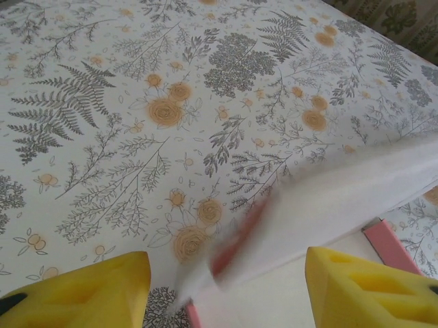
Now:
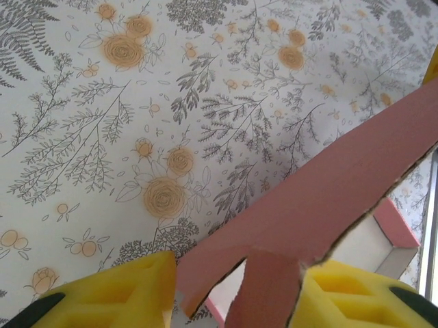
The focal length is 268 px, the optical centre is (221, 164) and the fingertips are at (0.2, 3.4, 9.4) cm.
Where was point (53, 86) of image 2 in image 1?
[104, 140]
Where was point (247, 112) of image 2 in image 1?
[273, 168]
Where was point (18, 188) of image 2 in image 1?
[64, 228]
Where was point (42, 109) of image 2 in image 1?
[93, 159]
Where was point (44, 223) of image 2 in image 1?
[82, 263]
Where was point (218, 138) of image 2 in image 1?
[245, 191]
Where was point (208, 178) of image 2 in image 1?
[234, 229]
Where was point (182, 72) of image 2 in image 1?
[214, 131]
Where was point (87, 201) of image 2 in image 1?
[122, 245]
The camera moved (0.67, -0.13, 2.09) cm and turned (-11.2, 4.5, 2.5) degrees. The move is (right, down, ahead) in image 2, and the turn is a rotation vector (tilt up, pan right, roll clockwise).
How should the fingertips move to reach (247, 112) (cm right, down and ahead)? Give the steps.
Match in image 1: (273, 168)
Lens distortion: small
Without the rotation = (273, 168) rotated by (11.2, -4.5, -2.5) degrees = (251, 113)
Parallax in x = 251 - 247 = 4 px, too small to triangulate
Depth ≈ 32.0 cm
Right of the camera = (x - centre x) * depth / focal length = (247 - 221) * 32.0 / 268 = 3.1 cm
Down from the camera = (y - centre y) * depth / focal length = (112 - 164) * 32.0 / 268 = -6.2 cm
Offset = (right, down, depth) - fingertips = (3.1, -6.2, 32.0) - (0.2, 3.4, 9.4) = (2.9, -9.6, 22.6) cm
Between the fingers? no
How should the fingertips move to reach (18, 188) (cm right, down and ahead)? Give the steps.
Match in image 1: (64, 228)
Lens distortion: small
Without the rotation = (64, 228) rotated by (11.2, -4.5, -2.5) degrees = (42, 184)
Parallax in x = 42 - 18 = 24 px
Pixels from centre = 42 - 221 = -179 px
Depth = (focal length * move right - pixels from centre * move ahead) / parallax = (268 * 0.67 - (-179) * 2.09) / 24 = (179.56 - (-374.11)) / 24 = 553.67 / 24 = 23.1 cm
Right of the camera ≈ -17.7 cm
Down from the camera ≈ 2.1 cm
Offset = (right, down, depth) - fingertips = (-17.7, 2.1, 23.1) - (0.2, 3.4, 9.4) = (-17.9, -1.3, 13.7) cm
Between the fingers? no
